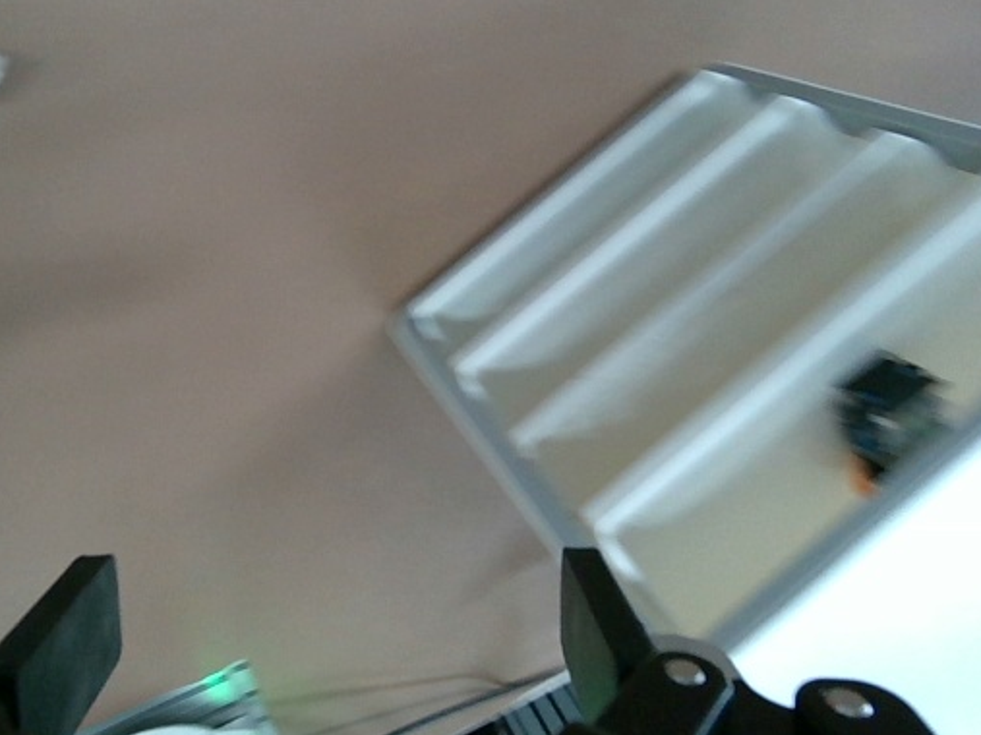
- breadth of the button: 4.3 cm
- distance from camera to the button: 30.9 cm
